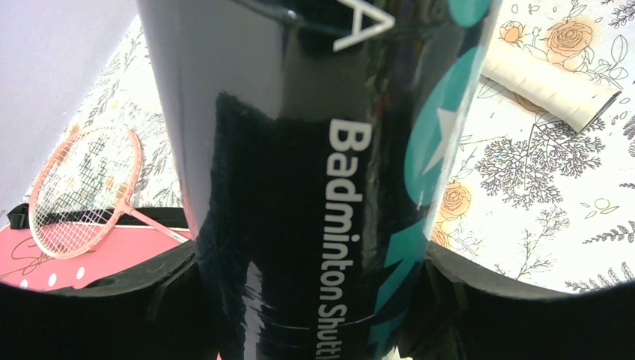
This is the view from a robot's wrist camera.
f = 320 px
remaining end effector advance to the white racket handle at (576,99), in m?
0.09 m.
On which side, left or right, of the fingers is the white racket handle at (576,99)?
Right.
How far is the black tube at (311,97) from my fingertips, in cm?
10 cm.
